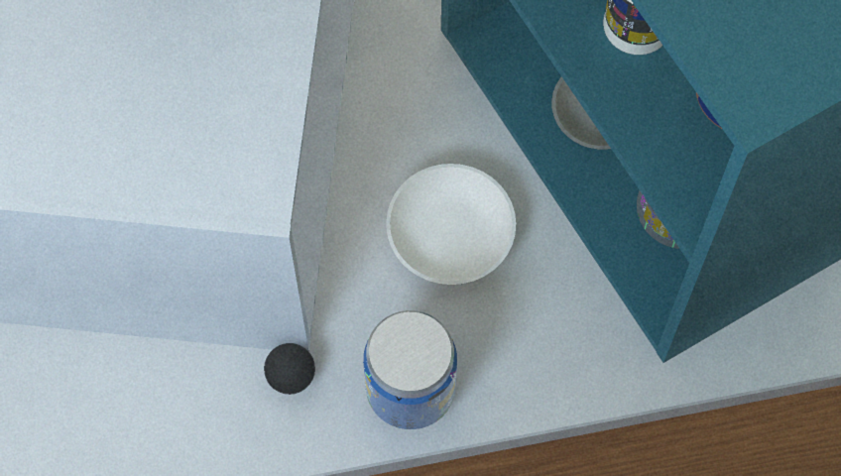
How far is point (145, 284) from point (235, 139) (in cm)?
15.7

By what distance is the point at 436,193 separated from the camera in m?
1.562

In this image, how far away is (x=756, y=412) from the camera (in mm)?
2149

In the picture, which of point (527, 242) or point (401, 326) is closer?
point (401, 326)

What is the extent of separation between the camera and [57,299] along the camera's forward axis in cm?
146.0

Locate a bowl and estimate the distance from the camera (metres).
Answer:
[450,224], 1.555 metres

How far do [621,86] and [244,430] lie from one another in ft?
1.315

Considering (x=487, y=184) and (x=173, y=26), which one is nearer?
(x=173, y=26)

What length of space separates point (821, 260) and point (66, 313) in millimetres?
589

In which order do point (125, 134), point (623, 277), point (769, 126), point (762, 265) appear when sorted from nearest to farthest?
point (769, 126) → point (125, 134) → point (762, 265) → point (623, 277)

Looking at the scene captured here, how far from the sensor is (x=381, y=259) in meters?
1.549

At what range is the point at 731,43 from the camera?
115.6cm

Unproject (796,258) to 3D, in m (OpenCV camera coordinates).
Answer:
(0.283, 0.015, 1.454)

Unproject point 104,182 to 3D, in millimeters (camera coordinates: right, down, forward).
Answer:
(-212, -37, 1296)

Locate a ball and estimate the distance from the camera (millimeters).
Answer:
(290, 368), 1476 millimeters

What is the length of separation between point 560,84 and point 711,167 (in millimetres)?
252

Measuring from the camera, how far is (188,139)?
1.308m

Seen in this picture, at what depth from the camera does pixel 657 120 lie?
53.52 inches

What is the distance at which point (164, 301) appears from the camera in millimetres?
1437
